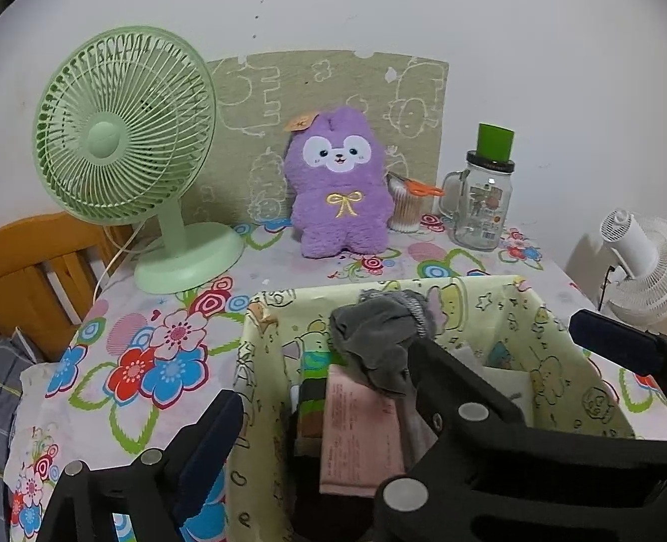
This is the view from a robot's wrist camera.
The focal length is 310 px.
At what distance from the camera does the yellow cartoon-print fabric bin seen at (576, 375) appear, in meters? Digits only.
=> 0.132
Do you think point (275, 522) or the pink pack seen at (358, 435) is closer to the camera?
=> point (275, 522)
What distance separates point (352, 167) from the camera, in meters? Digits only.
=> 0.385
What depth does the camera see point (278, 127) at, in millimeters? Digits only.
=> 443
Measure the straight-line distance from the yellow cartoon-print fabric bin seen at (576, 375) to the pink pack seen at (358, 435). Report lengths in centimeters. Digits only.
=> 13.3
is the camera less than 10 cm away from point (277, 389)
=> No
